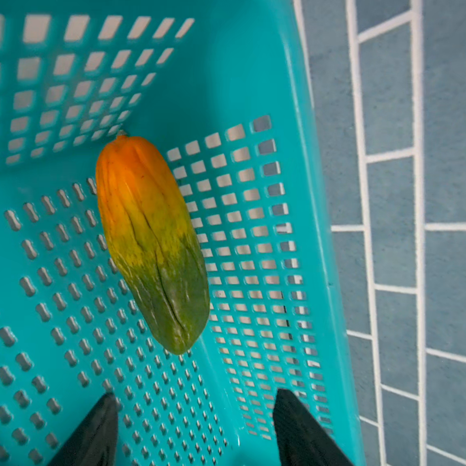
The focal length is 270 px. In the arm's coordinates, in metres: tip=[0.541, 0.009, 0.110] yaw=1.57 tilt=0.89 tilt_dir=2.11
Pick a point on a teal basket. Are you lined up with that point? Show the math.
Teal basket: at (238, 64)
Going straight down, the gripper lands at: (74, 334)
Offset right in the picture ~ 0.041 m
Offset up in the picture ~ 0.126 m
Picture right, in the arm's axes = (cos(yaw), sin(yaw)) = (cos(1.57), sin(1.57)) = (0.001, 1.000)
Picture up, in the arm's axes = (-sin(yaw), cos(yaw)) = (-1.000, 0.001)
Move = offset right * picture right + offset up * picture up = 0.041 * (0.001, 1.000) + 0.126 * (-1.000, 0.001) = (-0.126, 0.041) m
Target = tip + move = (0.541, 0.009) + (-0.126, 0.041) = (0.415, 0.050) m
Distance to move = sqrt((-0.126)**2 + 0.041**2) = 0.133 m
Lined up (within 0.02 m)? 0.133 >= 0.02, so no
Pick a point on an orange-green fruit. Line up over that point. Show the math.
Orange-green fruit: at (154, 245)
Going straight down, the gripper lands at: (74, 334)
Offset right in the picture ~ 0.024 m
Offset up in the picture ~ 0.048 m
Picture right, in the arm's axes = (cos(yaw), sin(yaw)) = (cos(1.57), sin(1.57)) = (0.001, 1.000)
Picture up, in the arm's axes = (-sin(yaw), cos(yaw)) = (-1.000, 0.001)
Move = offset right * picture right + offset up * picture up = 0.024 * (0.001, 1.000) + 0.048 * (-1.000, 0.001) = (-0.048, 0.024) m
Target = tip + move = (0.541, 0.009) + (-0.048, 0.024) = (0.493, 0.033) m
Distance to move = sqrt((-0.048)**2 + 0.024**2) = 0.054 m
Lined up before moving (within 0.02 m)? 0.054 >= 0.02, so no
